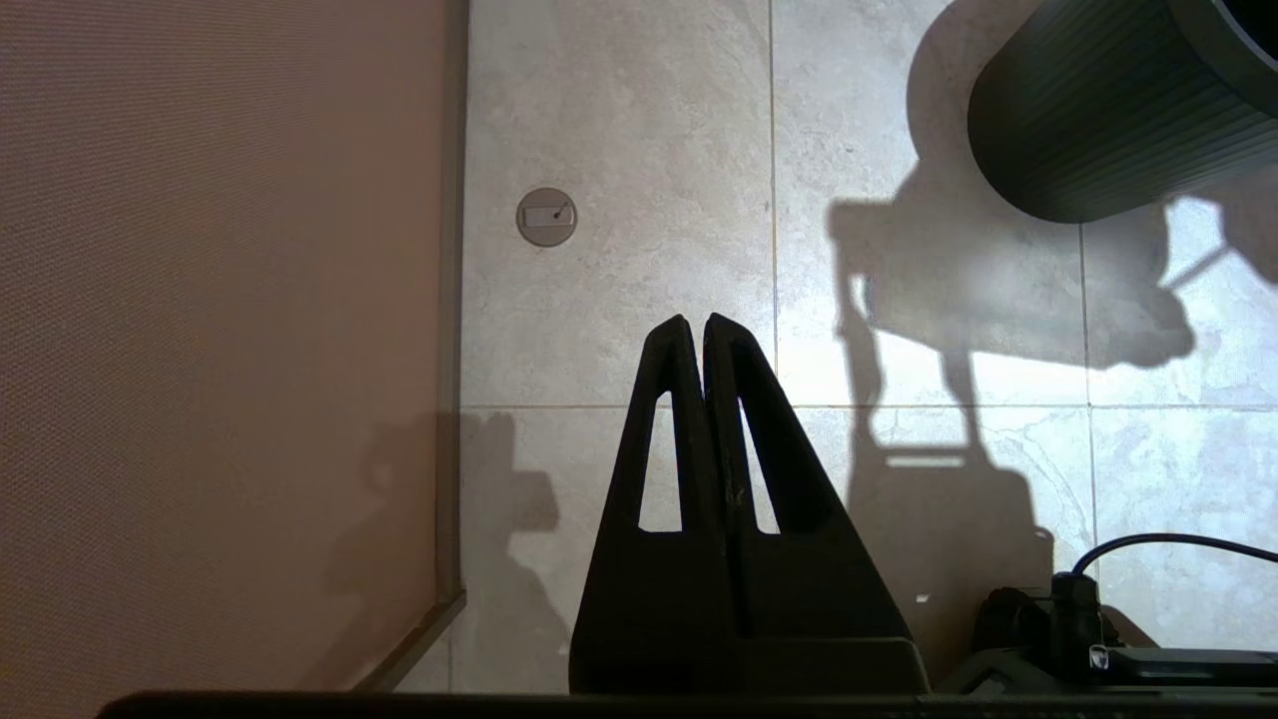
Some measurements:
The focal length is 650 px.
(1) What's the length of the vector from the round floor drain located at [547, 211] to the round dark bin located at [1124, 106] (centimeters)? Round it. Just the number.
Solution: 46
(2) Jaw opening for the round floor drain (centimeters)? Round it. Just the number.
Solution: 6
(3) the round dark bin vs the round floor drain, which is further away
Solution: round floor drain
